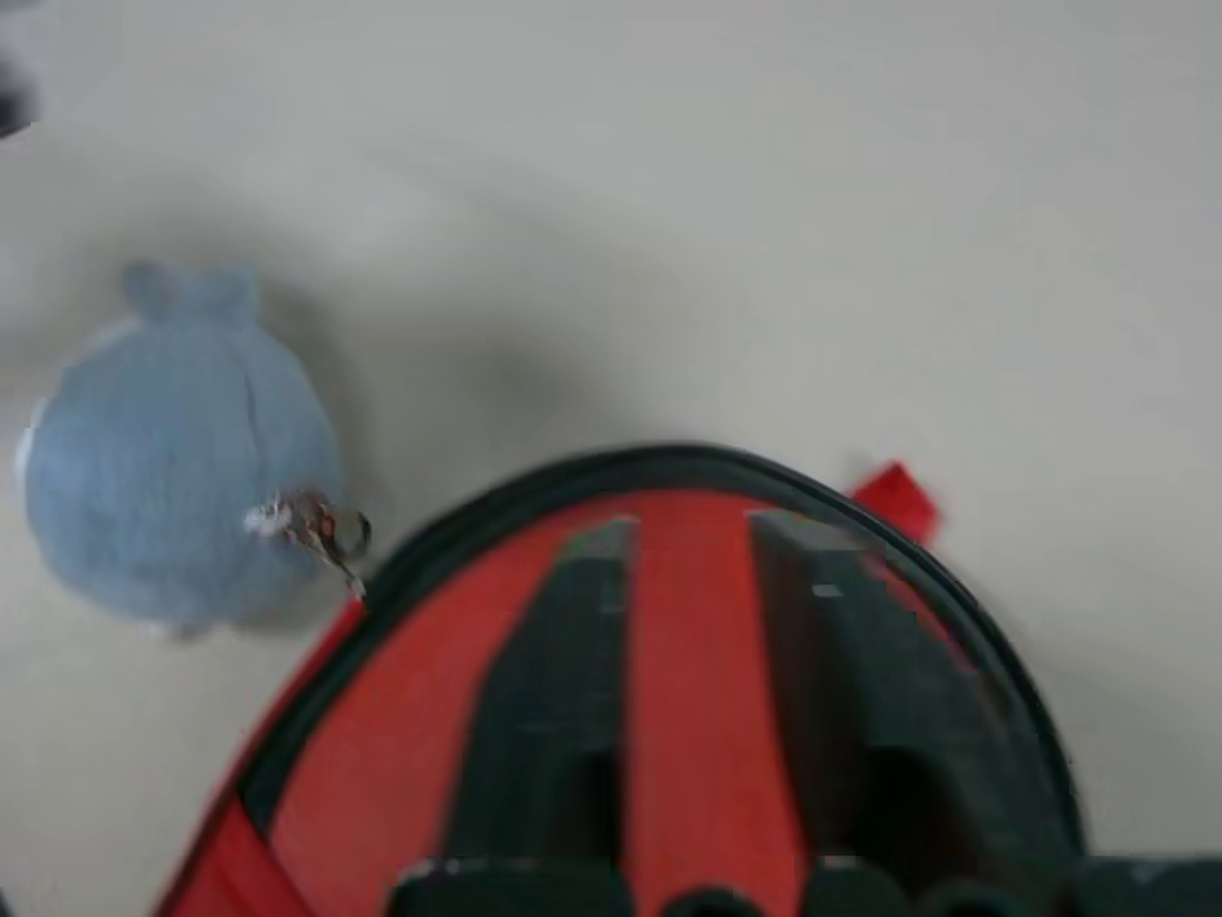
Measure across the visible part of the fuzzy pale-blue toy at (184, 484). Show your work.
Actual size ≈ 8.8 cm
Edge pixels: (105, 339), (255, 614)
Apparent size = √((255 - 105)² + (614 - 339)²) = 313 px
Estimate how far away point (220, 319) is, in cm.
21.3
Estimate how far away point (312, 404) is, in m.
0.21
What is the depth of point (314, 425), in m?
0.21
